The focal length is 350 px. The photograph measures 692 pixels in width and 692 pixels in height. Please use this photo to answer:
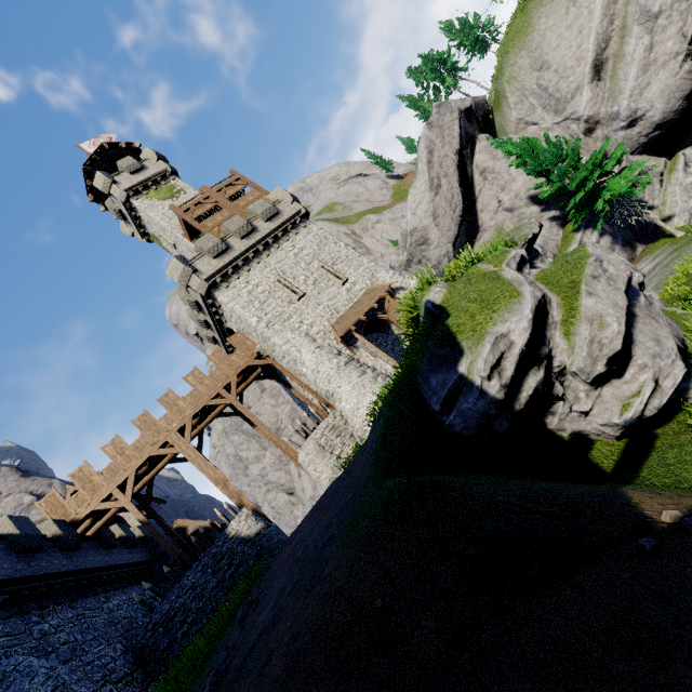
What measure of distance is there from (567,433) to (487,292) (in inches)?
132

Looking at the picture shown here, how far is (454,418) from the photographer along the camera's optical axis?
23.8ft

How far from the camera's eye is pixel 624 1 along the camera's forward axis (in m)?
25.4

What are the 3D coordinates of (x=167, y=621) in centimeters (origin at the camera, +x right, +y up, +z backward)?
(-863, -1327, -1669)

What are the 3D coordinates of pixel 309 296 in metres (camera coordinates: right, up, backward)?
(-2.50, 3.40, -23.92)

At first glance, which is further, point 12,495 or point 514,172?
point 12,495

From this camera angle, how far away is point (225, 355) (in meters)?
24.5

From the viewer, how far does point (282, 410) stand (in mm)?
51312

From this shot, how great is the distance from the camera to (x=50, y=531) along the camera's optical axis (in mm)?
17641

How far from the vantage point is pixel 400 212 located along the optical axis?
52344 mm

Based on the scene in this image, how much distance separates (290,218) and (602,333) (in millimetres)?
24434

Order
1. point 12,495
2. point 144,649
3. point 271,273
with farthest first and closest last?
point 12,495 → point 271,273 → point 144,649

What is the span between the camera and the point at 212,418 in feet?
82.1

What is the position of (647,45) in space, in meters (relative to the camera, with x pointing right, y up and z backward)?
(21.06, 20.99, -24.20)

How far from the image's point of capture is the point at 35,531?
15.9 meters

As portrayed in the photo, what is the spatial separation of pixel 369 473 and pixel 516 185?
31039 millimetres

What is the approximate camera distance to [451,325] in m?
7.55

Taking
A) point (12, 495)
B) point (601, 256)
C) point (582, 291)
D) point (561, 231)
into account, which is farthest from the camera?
point (12, 495)

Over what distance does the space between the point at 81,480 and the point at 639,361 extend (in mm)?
25821

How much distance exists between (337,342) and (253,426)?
919cm

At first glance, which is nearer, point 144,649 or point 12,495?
point 144,649

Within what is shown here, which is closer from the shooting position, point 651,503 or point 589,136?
point 651,503

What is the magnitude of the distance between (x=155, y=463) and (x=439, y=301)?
2107cm
